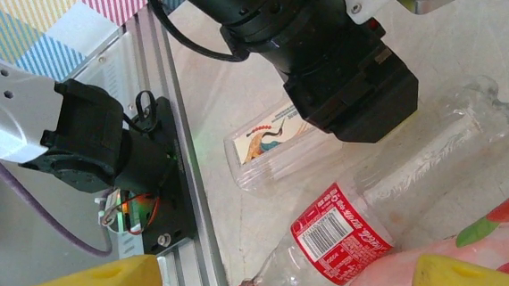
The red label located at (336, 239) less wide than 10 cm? Yep.
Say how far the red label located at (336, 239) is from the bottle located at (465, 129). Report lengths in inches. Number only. 4.2
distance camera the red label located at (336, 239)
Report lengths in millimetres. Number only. 223
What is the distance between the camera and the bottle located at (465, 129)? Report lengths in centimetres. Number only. 21.9
